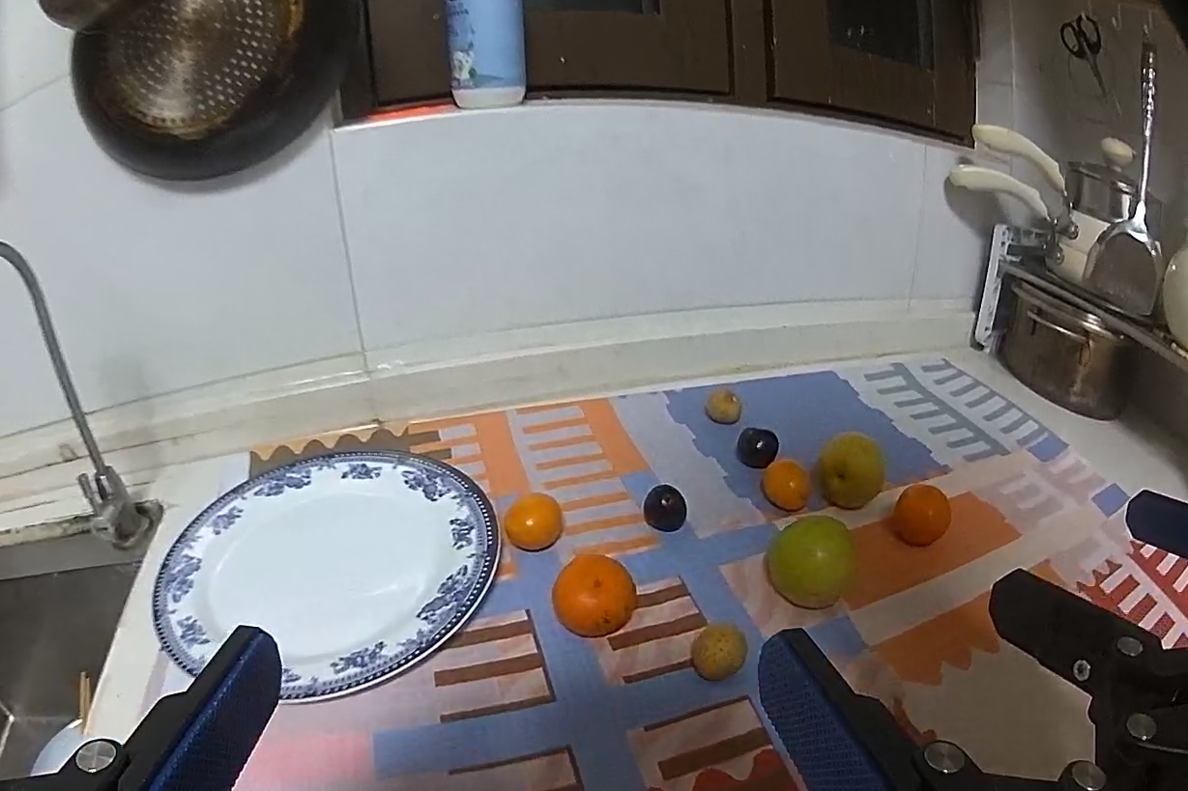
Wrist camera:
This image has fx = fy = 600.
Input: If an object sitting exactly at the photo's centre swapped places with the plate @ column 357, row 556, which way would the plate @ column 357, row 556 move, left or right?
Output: Right
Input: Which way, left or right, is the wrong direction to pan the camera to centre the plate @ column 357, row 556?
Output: Right
